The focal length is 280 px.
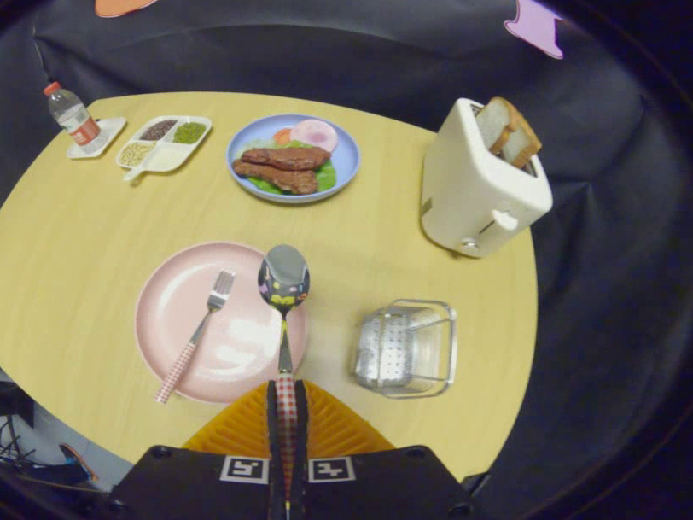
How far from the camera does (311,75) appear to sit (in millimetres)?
490

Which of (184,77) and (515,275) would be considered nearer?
(515,275)

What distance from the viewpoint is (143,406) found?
0.690ft

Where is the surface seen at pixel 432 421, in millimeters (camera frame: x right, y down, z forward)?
(123, 230, 279)

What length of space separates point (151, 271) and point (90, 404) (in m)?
0.240

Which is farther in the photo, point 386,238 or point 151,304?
point 386,238

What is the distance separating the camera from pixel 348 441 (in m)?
0.082

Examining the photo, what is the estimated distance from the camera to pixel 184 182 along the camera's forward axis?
351 mm

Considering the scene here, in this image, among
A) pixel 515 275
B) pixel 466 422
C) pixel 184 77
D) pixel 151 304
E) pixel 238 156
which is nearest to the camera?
pixel 151 304

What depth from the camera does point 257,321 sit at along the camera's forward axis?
0.942 ft

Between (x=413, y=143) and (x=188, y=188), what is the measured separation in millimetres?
427

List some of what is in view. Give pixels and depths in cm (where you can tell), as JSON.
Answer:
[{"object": "pink plate", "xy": [172, 294], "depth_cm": 27.3}, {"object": "fork", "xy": [196, 335], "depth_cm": 25.8}, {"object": "wire cutlery holder", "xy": [407, 348]}, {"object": "spoon", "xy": [284, 294]}]

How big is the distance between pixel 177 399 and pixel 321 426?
0.807 feet

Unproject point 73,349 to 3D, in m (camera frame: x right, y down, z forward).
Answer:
(-0.352, 0.142, 0.205)

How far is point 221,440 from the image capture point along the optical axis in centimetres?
7.2

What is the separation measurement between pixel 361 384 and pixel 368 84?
2.149 ft

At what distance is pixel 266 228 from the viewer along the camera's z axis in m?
0.347

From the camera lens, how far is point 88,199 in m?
0.299
